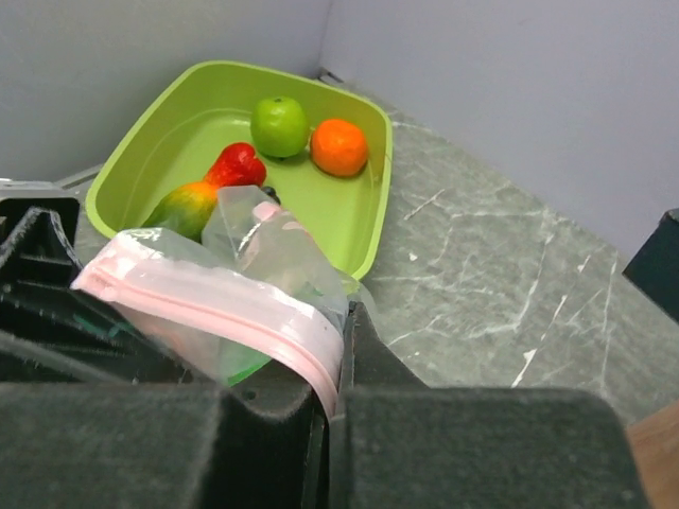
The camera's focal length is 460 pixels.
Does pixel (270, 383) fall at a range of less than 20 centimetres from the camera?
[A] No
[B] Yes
B
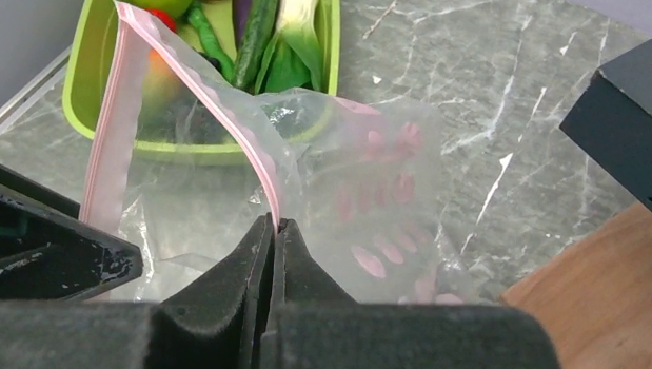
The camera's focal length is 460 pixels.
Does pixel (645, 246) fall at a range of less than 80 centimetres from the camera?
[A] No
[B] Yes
B
